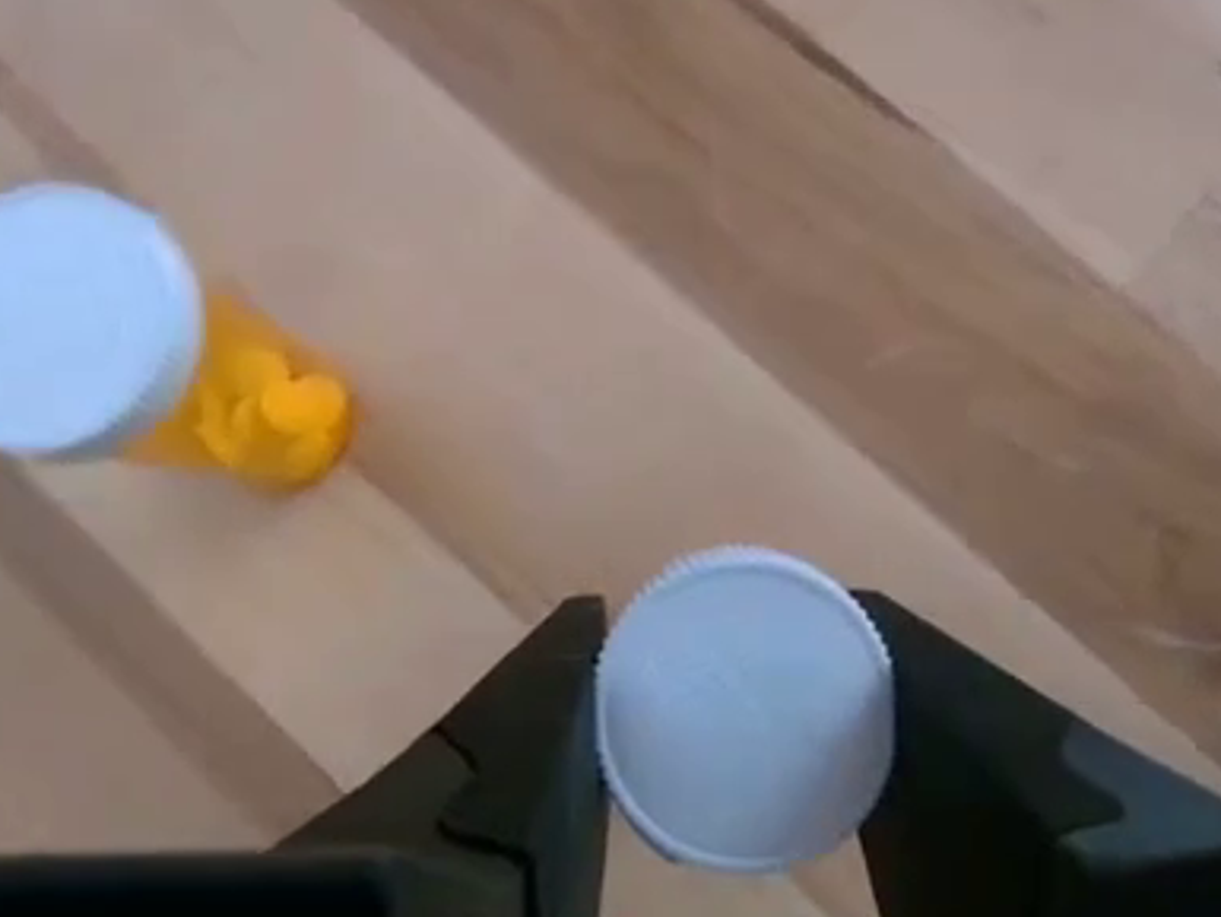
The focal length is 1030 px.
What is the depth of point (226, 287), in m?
0.161
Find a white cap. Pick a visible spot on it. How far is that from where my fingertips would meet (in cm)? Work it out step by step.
Where the fingertips would meet: at (733, 634), depth: about 10.9 cm
White cap: at (58, 299), depth: about 9.7 cm
Forward = object depth - fingertip depth = 9.7 - 10.9 = -1.2 cm
Right of the fingertips: about -6.5 cm
Down from the fingertips: about -3.4 cm
Distance = sqrt(forward^2 + right^2 + down^2) = sqrt((-1.2)^2 + (-6.5)^2 + (-3.4)^2) = 7.4 cm
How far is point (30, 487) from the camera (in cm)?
15.9
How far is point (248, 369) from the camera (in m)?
0.151
